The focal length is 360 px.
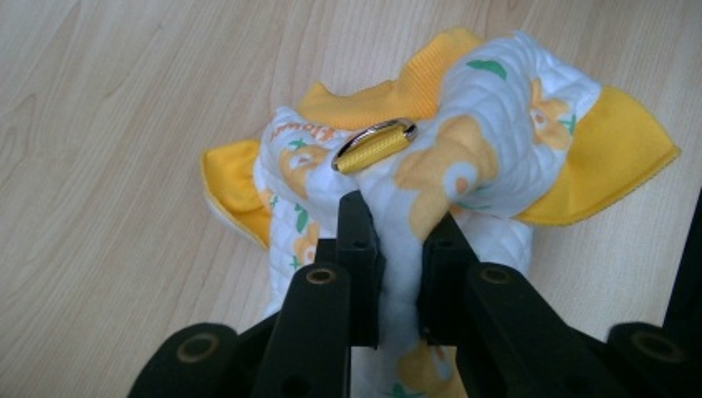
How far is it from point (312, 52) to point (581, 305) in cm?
21.8

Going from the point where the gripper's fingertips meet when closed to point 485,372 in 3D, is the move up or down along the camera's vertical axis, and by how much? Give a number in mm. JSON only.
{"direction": "down", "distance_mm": 24}

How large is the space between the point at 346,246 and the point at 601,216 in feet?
0.624

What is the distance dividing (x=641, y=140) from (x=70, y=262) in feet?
0.965

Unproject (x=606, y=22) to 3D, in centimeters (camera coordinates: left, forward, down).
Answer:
(-15.5, 21.7, -10.8)

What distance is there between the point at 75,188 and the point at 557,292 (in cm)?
29.8

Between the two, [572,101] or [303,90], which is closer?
[572,101]

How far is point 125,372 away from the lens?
0.211 metres

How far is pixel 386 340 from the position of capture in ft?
0.276

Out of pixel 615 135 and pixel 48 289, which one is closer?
pixel 615 135

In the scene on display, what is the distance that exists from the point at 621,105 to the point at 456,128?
0.071 metres

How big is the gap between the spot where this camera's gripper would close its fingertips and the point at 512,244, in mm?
46

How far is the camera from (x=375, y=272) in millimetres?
79

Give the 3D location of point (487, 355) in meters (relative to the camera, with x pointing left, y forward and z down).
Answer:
(-0.025, 0.064, 0.028)

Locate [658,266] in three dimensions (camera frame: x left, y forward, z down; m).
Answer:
(-0.170, 0.197, 0.037)

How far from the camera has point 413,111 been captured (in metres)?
0.143

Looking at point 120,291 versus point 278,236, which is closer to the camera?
point 278,236

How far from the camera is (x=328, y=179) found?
0.368 feet

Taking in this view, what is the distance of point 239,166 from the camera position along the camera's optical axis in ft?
0.663

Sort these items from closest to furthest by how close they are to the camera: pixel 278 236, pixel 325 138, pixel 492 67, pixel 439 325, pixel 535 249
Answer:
1. pixel 439 325
2. pixel 492 67
3. pixel 325 138
4. pixel 278 236
5. pixel 535 249

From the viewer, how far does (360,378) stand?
0.088 meters

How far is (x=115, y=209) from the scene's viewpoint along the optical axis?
0.735ft

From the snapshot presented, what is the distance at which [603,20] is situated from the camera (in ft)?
0.713

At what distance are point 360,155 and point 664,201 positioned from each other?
0.204 metres

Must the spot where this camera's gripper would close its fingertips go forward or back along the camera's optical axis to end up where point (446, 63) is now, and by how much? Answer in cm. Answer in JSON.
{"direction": "forward", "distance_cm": 2.0}

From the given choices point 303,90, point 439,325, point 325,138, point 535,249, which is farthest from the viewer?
point 303,90

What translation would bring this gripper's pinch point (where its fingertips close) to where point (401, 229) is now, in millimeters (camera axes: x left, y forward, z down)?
(-2, -30, 0)
